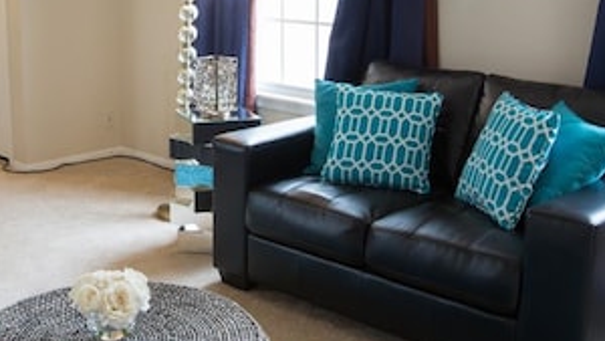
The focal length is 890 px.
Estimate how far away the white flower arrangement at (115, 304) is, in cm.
209.8
